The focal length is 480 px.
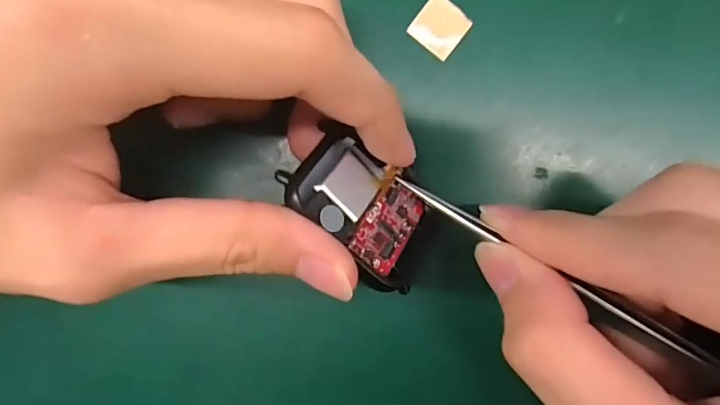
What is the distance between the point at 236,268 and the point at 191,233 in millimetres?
15

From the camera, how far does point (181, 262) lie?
113 millimetres

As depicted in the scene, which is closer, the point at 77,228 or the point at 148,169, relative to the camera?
the point at 77,228

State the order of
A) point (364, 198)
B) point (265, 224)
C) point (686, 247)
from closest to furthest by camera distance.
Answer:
point (686, 247)
point (265, 224)
point (364, 198)

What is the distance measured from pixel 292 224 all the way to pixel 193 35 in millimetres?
49

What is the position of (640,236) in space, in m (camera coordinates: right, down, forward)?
(0.060, 0.007, 0.102)

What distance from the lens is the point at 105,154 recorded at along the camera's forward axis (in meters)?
0.107

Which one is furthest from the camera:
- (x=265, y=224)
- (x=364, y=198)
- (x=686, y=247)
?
(x=364, y=198)

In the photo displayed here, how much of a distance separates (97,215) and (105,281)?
1.5 centimetres

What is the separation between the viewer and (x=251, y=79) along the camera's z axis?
0.310ft

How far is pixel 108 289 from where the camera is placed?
110 mm

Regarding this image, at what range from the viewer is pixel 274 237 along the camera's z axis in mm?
116

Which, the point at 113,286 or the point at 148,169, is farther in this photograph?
the point at 148,169

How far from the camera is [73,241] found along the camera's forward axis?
0.346ft

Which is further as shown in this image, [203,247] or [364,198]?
[364,198]

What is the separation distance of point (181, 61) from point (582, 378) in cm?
10.6

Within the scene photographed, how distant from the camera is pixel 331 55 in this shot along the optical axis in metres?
0.101

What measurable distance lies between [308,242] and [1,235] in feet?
0.215

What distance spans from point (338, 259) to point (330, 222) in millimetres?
11

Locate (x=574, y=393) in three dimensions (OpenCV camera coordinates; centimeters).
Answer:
(4.8, 4.3, 10.6)

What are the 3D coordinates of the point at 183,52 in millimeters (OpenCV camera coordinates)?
(-32, -27, 86)

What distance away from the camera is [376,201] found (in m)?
0.139

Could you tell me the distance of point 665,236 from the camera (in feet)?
0.320
